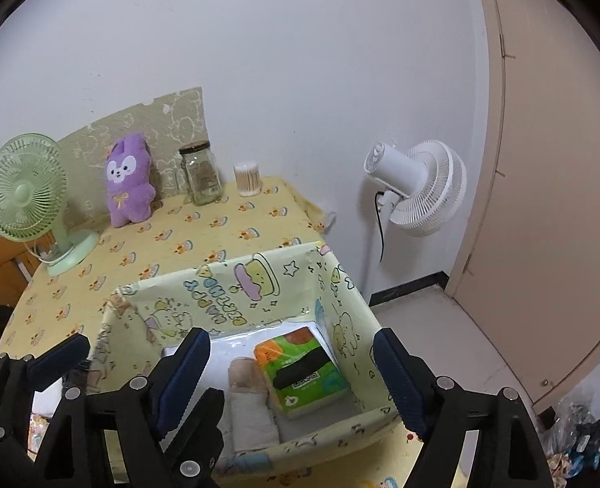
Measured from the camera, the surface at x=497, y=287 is 87.2 cm away.
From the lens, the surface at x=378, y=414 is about 9.7 cm away.
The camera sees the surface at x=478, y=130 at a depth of 77.7 cm.
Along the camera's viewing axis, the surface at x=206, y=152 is 49.9 cm out.
